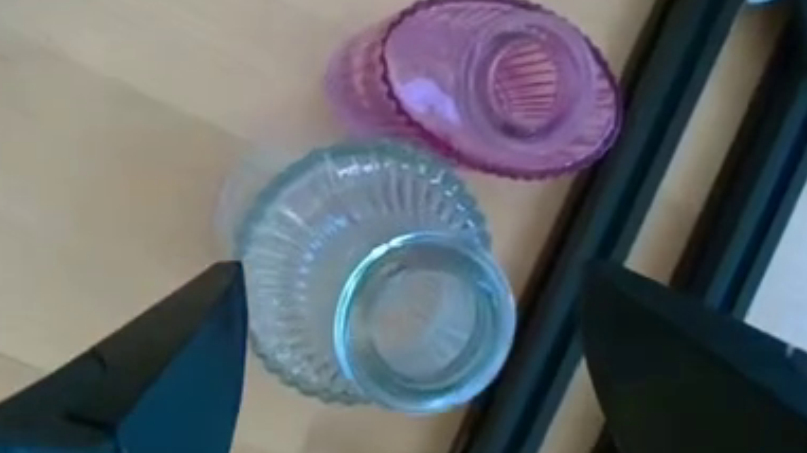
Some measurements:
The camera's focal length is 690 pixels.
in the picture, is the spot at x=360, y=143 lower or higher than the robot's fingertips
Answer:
higher
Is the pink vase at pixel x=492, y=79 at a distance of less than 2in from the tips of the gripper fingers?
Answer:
no
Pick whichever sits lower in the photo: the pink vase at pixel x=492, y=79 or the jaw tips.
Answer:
the jaw tips
